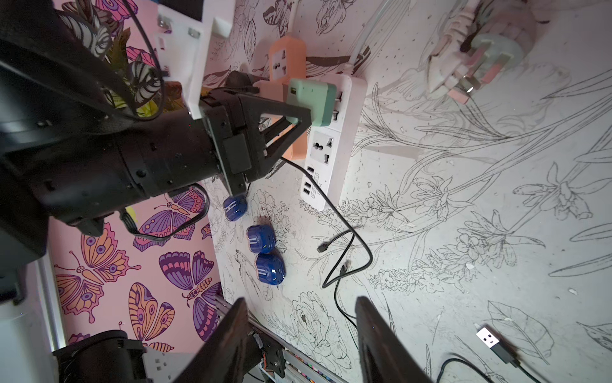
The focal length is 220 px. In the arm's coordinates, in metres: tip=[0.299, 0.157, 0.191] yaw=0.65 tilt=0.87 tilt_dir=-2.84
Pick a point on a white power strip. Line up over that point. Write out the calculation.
White power strip: pixel (330, 140)
Spot straight below the gripper: (438, 217)
Gap right in the picture ~ -0.115 m
Gap up in the picture ~ 0.070 m
Picture right, in the arm's axes = (cos(yaw), sin(yaw)) = (cos(0.65), sin(0.65)) = (0.796, 0.605)
Picture up, in the arm's axes = (-sin(yaw), cos(yaw)) = (-0.605, 0.796)
Move = gap right * picture right + gap up * picture up = -0.115 * (0.796, 0.605) + 0.070 * (-0.605, 0.796) = (-0.134, -0.014) m
New position = tip + move = (0.299, 0.157) + (-0.134, -0.014) = (0.165, 0.143) m
Distance to move = sqrt((-0.134)**2 + (-0.014)**2) = 0.135 m
Lined up before moving (within 0.02 m)? 0.135 >= 0.02, so no
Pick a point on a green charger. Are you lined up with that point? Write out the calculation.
Green charger: pixel (313, 94)
Spot straight below the gripper: (438, 217)
Gap right in the picture ~ -0.101 m
Gap up in the picture ~ 0.111 m
Picture right, in the arm's axes = (cos(yaw), sin(yaw)) = (cos(0.65), sin(0.65)) = (0.796, 0.605)
Picture up, in the arm's axes = (-sin(yaw), cos(yaw)) = (-0.605, 0.796)
Move = gap right * picture right + gap up * picture up = -0.101 * (0.796, 0.605) + 0.111 * (-0.605, 0.796) = (-0.148, 0.027) m
New position = tip + move = (0.299, 0.157) + (-0.148, 0.027) = (0.151, 0.184) m
Distance to move = sqrt((-0.148)**2 + 0.027**2) = 0.150 m
Lined up (within 0.02 m)? 0.150 >= 0.02, so no
